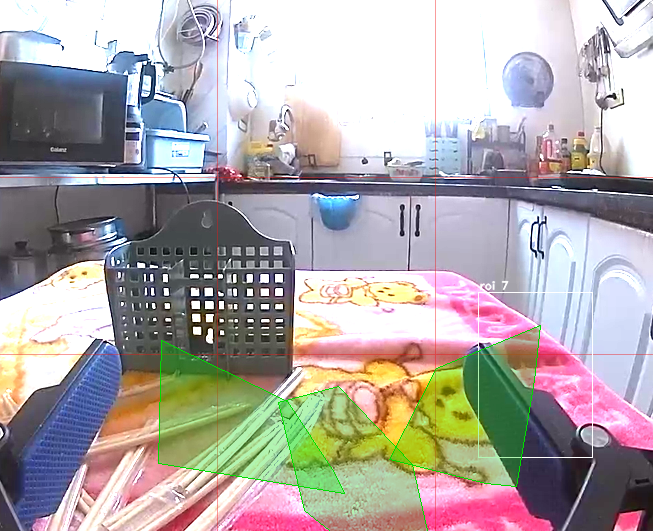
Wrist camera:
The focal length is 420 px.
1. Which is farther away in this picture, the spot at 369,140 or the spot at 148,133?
spot at 369,140
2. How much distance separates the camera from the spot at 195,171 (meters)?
1.73
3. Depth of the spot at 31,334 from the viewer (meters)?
0.43
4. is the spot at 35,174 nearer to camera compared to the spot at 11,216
yes
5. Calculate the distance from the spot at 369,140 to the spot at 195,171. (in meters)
0.97
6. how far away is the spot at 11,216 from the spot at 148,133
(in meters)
0.58
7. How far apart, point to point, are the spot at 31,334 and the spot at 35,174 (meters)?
0.62
